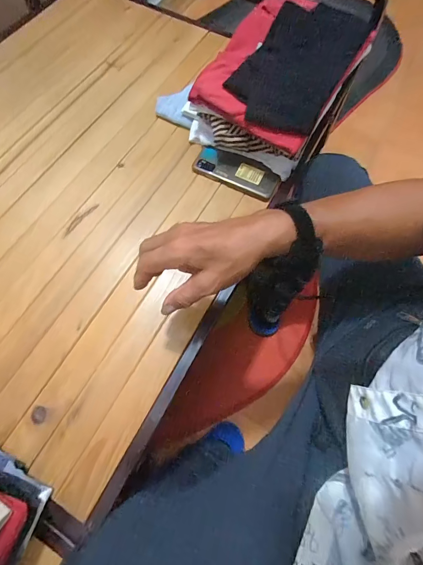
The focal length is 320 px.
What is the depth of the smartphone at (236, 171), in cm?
62.0
